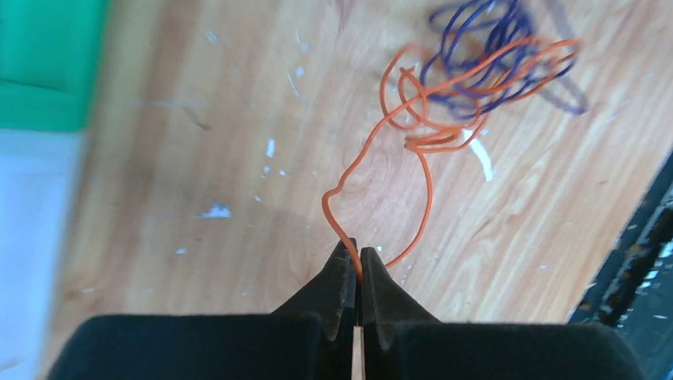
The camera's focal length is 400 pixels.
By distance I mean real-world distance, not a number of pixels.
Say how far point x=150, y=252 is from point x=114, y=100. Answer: Approx. 0.074 m
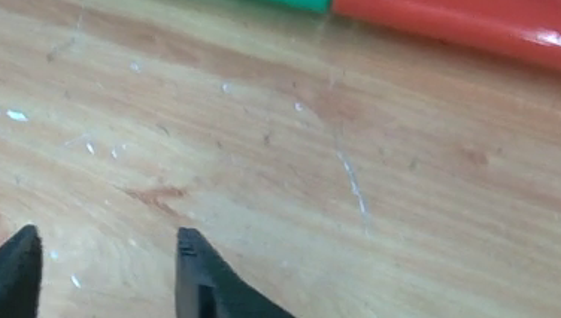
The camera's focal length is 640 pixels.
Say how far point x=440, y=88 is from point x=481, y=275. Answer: Approx. 0.071 m
